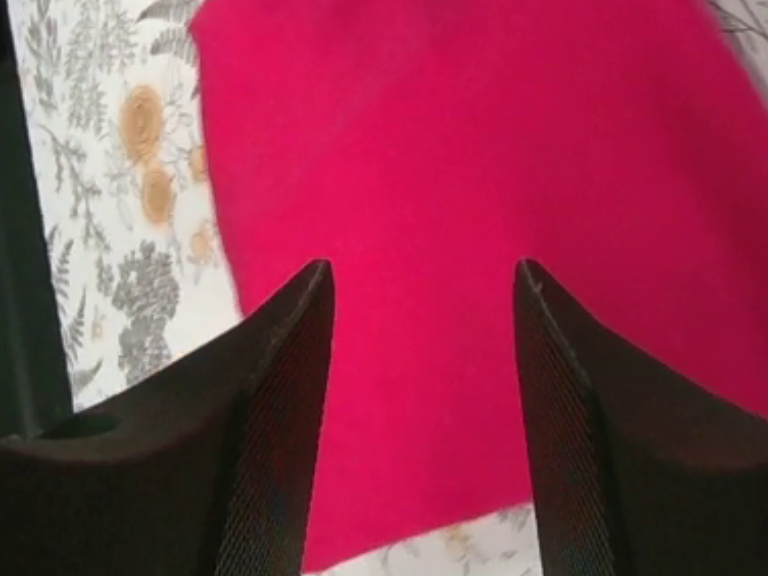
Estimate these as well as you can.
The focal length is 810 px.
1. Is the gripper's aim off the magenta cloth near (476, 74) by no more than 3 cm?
no
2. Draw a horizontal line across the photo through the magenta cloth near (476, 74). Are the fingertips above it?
no
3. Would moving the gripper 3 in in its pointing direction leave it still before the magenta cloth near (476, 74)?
yes
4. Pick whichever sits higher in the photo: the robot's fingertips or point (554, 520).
the robot's fingertips
